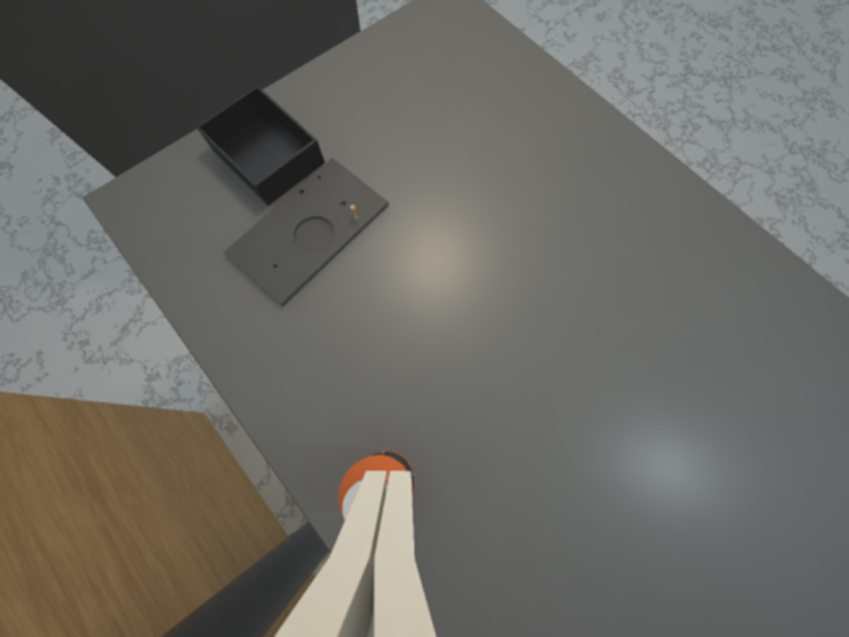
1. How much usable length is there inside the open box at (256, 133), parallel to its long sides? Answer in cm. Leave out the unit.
11
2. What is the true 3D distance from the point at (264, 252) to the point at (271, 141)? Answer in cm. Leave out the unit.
16
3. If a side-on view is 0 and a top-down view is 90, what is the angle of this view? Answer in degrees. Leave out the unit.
73
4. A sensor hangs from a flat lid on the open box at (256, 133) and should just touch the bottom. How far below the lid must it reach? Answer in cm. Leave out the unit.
4
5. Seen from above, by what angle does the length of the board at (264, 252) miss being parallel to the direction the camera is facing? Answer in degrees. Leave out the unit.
39
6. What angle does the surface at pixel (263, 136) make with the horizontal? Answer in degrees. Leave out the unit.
0
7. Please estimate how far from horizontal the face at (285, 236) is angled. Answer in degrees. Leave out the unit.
0
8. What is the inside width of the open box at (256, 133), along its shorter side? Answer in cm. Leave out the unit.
8
